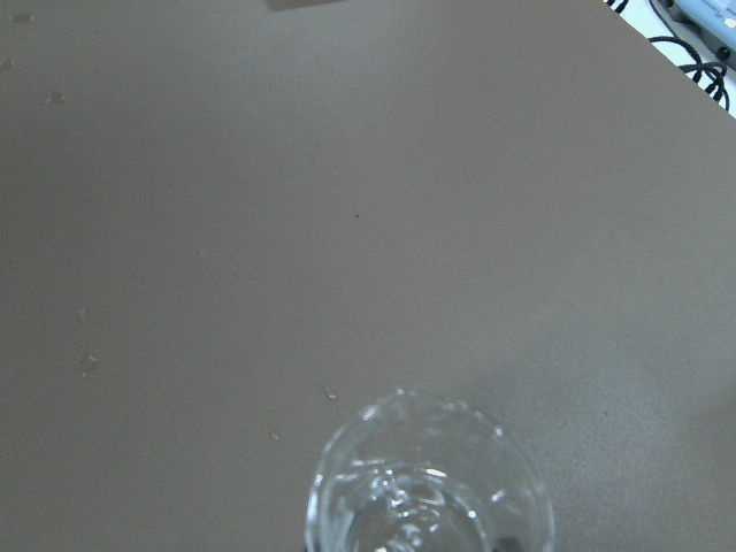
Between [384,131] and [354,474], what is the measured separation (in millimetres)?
233

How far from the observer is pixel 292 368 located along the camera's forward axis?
267mm

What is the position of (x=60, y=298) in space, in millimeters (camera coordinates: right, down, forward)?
(-156, 12, 267)

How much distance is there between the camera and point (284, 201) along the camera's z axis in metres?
0.32

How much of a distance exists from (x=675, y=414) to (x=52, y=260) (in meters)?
0.34

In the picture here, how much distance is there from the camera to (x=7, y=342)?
0.826 feet

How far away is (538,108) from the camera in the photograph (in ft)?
1.34

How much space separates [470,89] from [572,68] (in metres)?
0.10

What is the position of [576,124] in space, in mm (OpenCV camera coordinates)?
(158, -114, 405)

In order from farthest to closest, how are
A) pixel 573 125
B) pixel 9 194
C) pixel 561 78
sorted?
pixel 561 78, pixel 573 125, pixel 9 194

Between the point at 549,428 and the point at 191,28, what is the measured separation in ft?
1.20

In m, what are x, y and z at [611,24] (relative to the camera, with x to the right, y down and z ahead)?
(0.224, -0.231, 0.491)

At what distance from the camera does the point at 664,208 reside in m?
0.37

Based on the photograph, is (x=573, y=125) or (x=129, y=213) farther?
(x=573, y=125)

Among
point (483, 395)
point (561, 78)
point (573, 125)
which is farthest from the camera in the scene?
point (561, 78)

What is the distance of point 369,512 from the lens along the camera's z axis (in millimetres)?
214

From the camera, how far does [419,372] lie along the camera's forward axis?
0.28m

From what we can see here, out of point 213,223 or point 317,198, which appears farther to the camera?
point 317,198

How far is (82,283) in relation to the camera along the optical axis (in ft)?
0.90

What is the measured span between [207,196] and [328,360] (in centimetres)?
12.6

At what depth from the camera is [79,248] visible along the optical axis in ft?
0.93

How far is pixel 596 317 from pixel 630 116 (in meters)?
0.20

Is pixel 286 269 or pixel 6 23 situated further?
pixel 6 23
